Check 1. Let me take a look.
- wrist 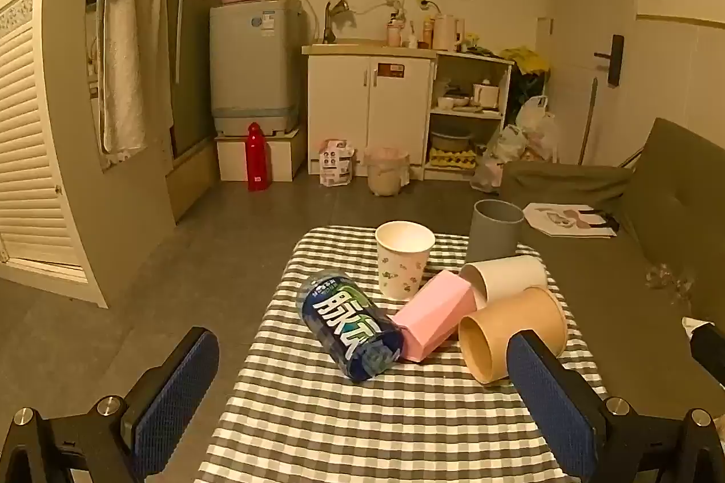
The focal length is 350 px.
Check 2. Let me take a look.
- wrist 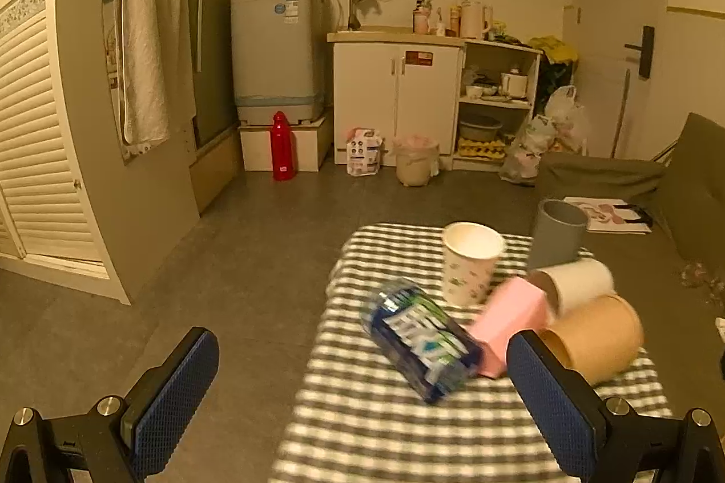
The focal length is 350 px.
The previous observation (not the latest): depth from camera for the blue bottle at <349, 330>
~30.6 centimetres

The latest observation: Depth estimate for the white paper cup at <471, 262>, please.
~35.4 centimetres

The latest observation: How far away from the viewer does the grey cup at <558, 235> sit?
~37.9 centimetres

